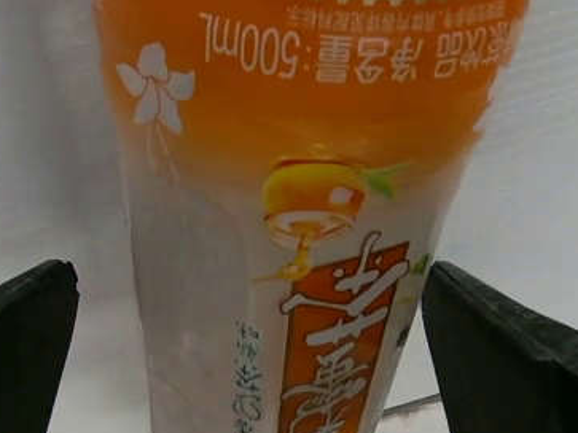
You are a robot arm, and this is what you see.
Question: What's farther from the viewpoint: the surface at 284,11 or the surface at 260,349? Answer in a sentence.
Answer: Between the surface at 284,11 and the surface at 260,349, the more distant from the lens is the surface at 260,349.

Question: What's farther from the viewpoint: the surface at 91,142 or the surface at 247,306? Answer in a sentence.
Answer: Between the surface at 91,142 and the surface at 247,306, the more distant from the lens is the surface at 91,142.

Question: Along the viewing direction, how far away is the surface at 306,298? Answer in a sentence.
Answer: The z-distance from the camera to the surface at 306,298 is 9.8cm.

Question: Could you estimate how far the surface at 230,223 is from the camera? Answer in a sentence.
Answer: The surface at 230,223 is at a depth of 8.9cm.

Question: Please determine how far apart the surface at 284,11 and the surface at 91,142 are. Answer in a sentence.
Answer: Between the surface at 284,11 and the surface at 91,142, the distance is 8.8cm.

